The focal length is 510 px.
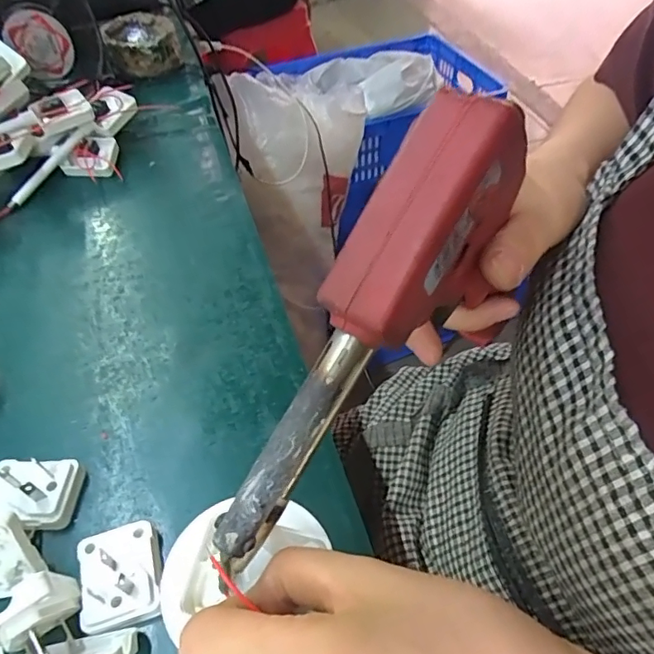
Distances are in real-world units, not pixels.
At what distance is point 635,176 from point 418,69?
3.952 ft

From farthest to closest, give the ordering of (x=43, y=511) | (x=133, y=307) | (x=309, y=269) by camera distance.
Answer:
(x=309, y=269) > (x=133, y=307) > (x=43, y=511)

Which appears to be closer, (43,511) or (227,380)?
(43,511)

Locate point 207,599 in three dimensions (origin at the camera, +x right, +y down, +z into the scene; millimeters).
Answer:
(-45, 103, 182)

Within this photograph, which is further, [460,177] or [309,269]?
[309,269]

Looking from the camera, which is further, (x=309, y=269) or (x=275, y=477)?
(x=309, y=269)

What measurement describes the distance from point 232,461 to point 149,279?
6.96 inches

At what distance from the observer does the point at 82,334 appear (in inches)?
14.25

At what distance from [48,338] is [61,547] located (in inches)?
6.09

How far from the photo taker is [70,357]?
347 mm

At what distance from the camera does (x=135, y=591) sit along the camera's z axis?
232 mm

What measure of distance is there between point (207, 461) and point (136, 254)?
0.668 ft

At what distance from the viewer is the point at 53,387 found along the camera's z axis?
1.091ft

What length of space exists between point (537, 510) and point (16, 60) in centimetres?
54.1

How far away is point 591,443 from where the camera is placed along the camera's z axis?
0.172 meters

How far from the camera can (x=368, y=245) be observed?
6.21 inches

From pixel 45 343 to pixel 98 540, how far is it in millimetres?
162

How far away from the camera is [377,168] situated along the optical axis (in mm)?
1337

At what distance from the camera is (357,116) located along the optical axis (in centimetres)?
101.1

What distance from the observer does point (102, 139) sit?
498 millimetres

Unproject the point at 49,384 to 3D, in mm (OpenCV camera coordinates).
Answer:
(-183, 39, 335)

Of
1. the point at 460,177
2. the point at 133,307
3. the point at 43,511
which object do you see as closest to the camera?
the point at 460,177

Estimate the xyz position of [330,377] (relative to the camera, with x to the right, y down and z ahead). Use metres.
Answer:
(0.001, 0.017, 0.162)
